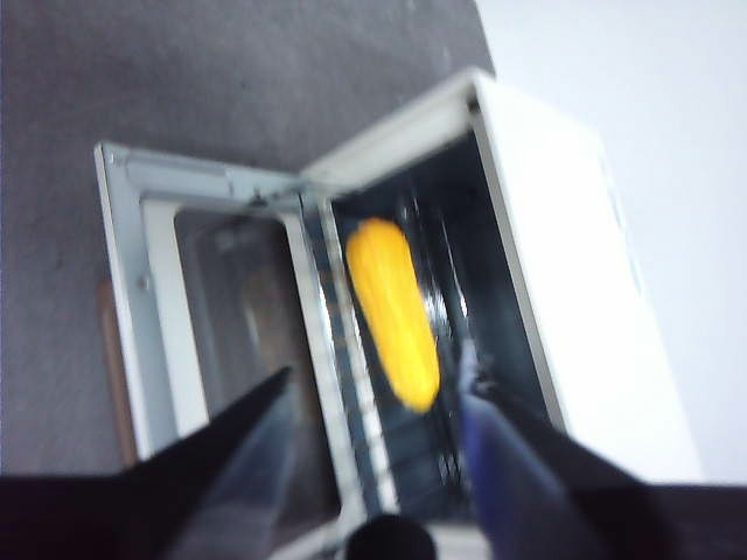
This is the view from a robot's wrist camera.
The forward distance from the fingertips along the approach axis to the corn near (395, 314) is 0.208 m.
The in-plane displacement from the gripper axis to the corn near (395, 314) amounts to 0.009 m to the right and 0.079 m down.
